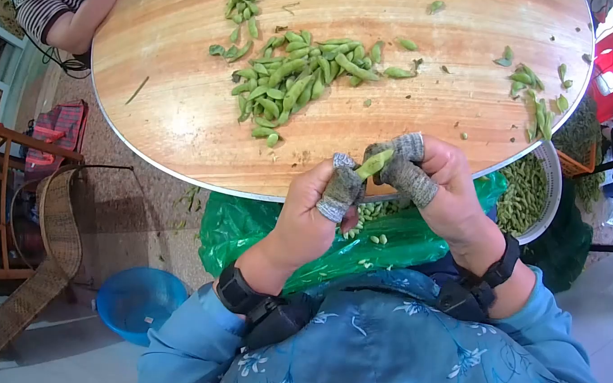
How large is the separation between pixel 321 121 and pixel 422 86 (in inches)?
4.91

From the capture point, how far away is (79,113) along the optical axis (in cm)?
134.2

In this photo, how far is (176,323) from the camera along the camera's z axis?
0.246m

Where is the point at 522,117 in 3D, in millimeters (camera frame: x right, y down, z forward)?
(263, -88, 254)

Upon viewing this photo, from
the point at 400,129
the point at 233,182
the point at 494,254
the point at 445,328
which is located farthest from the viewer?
the point at 233,182

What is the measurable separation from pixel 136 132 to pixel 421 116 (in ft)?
1.288

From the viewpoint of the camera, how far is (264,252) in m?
0.234

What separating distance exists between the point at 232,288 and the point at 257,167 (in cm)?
13.6

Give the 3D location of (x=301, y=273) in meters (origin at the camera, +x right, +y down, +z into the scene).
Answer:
(-0.010, 0.132, 0.432)

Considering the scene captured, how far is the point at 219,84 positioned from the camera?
0.333m

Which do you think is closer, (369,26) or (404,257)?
(369,26)

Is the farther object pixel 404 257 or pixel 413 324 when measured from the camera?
pixel 404 257

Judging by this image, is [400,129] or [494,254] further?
[400,129]

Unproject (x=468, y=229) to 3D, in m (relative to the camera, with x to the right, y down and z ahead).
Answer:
(0.128, 0.032, 0.193)

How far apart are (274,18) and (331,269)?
376 millimetres

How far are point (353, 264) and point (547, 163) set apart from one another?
85.2 centimetres

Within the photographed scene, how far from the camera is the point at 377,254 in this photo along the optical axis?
41.2 centimetres

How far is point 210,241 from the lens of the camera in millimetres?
502

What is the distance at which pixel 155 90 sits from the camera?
356 millimetres

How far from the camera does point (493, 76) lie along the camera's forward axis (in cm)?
26.5

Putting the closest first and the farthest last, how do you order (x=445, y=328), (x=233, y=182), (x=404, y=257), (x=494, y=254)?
(x=445, y=328) → (x=494, y=254) → (x=233, y=182) → (x=404, y=257)

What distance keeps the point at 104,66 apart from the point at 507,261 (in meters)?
0.690

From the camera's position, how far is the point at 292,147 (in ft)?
0.993
